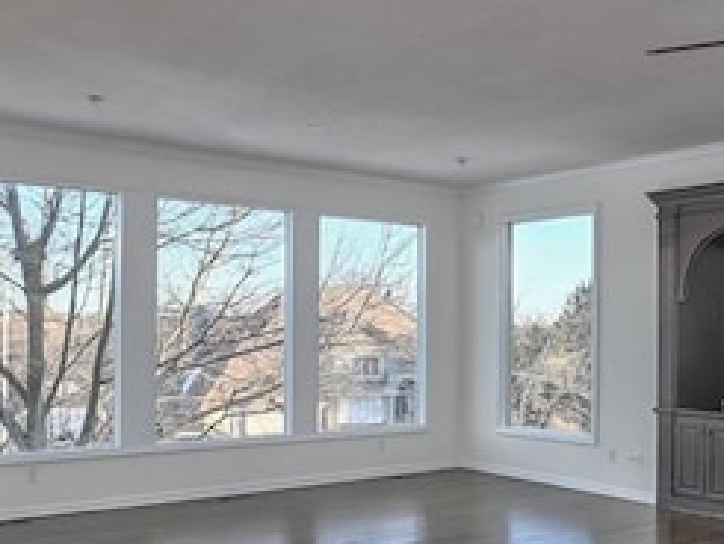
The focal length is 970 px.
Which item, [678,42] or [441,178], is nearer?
[678,42]

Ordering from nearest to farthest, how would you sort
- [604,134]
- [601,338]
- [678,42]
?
[678,42] < [604,134] < [601,338]

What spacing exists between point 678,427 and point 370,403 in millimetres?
2935

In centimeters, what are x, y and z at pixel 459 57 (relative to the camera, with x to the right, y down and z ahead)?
(51, -108, 495)

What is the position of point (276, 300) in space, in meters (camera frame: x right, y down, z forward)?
(-0.68, 0.25, 8.40)

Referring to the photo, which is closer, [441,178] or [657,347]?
[657,347]

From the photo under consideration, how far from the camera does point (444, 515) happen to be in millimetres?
6936

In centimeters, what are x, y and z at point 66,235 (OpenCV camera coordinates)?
(-211, -26, 753)

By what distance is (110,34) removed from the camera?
4823 mm

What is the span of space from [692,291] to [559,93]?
2.46 meters

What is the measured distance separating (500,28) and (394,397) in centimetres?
517

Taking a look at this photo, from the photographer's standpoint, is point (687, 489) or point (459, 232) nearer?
point (687, 489)

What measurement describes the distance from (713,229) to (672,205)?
399mm

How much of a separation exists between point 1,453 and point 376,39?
429 cm

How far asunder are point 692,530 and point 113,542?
3.78 meters

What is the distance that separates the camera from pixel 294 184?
8.40 metres

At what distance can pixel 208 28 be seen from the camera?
4650 millimetres

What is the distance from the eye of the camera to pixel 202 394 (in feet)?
26.4

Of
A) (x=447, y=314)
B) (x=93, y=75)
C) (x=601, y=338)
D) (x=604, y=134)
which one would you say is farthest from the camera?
(x=447, y=314)

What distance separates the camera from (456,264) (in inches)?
371

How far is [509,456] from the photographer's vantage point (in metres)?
8.78

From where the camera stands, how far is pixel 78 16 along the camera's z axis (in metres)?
4.57

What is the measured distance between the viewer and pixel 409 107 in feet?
19.9
